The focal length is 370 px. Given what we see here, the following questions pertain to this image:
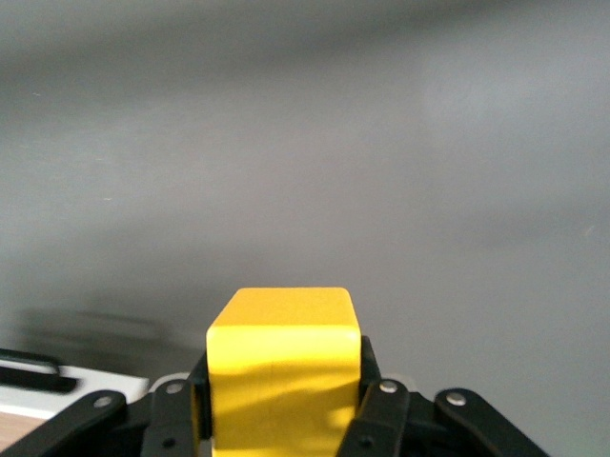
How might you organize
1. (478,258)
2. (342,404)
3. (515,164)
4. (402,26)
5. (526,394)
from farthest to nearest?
(526,394) → (478,258) → (515,164) → (402,26) → (342,404)

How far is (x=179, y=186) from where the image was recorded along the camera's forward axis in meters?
0.521

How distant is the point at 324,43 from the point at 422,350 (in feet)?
1.546

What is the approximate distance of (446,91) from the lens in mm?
480

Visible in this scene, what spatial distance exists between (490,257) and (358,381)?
48.9 centimetres

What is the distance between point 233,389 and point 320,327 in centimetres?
3.4

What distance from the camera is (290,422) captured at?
0.386 feet

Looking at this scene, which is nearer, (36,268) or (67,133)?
(67,133)

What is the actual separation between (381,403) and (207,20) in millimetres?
502

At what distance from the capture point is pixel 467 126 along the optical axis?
490 mm

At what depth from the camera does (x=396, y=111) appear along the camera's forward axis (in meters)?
0.487

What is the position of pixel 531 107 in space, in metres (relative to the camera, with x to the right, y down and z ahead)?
(0.295, -0.162, 0.482)

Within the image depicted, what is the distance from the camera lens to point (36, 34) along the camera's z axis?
0.476m

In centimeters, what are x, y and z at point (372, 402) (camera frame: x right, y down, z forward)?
(1.9, 5.1, 10.8)

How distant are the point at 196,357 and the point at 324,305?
1.706ft

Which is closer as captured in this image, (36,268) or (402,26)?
(402,26)

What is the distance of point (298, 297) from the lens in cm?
14.7

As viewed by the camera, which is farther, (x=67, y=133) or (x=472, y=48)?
(x=67, y=133)

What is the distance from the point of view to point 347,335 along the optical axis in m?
0.116

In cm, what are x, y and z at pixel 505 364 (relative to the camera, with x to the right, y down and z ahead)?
(31.5, 21.4, 58.2)

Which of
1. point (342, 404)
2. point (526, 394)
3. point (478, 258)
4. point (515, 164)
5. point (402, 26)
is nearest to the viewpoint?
point (342, 404)

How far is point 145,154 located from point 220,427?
0.471 meters

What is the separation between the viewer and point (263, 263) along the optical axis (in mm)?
547
